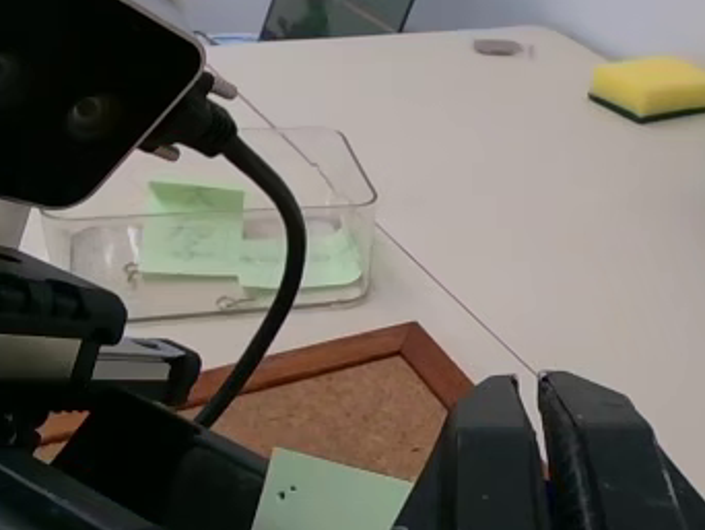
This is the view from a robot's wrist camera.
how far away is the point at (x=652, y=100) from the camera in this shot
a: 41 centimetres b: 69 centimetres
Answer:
b
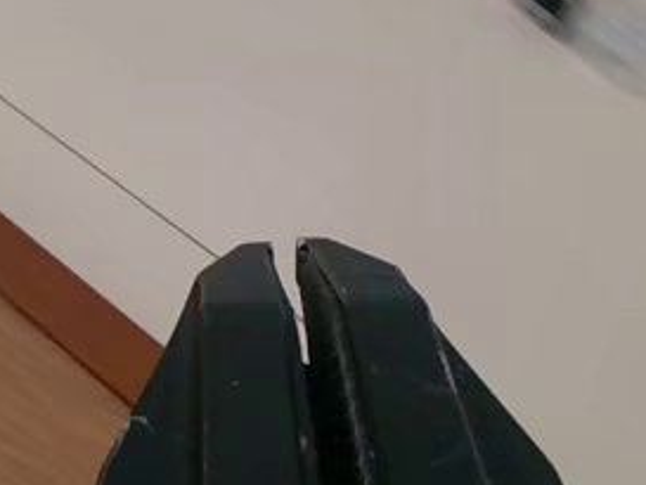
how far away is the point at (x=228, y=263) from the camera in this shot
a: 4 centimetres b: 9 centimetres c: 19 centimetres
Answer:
b
